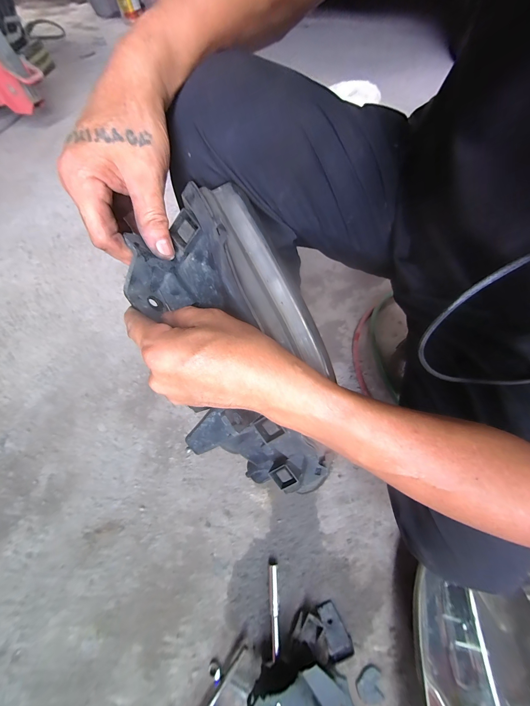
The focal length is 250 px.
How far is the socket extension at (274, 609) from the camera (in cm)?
41.8
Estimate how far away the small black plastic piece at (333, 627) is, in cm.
40.5
